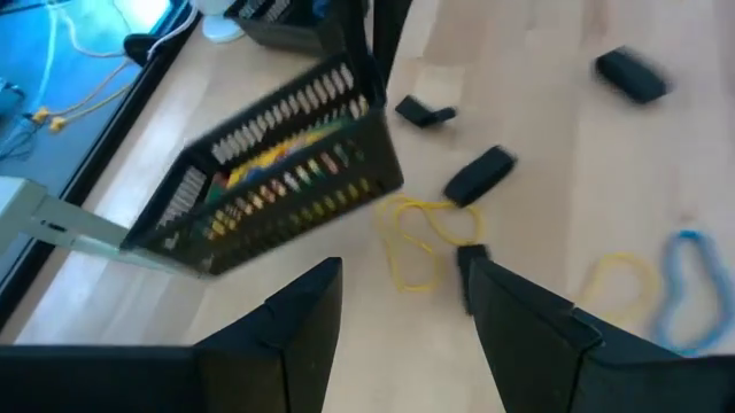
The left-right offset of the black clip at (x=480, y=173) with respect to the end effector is 0.072 m right.
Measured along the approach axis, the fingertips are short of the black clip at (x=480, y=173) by 0.178 m.
